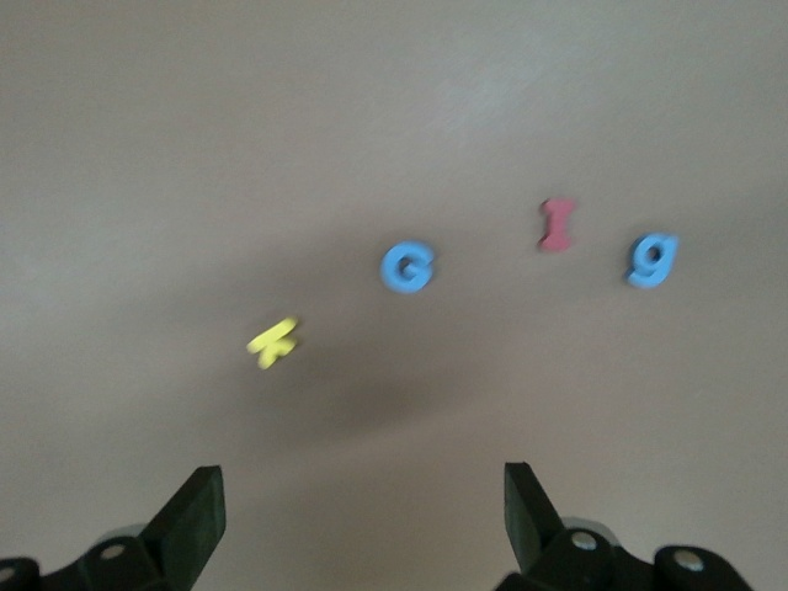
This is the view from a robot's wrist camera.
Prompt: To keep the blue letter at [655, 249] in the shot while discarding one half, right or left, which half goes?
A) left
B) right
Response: A)

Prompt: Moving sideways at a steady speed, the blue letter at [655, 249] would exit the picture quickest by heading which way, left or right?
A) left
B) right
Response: B)

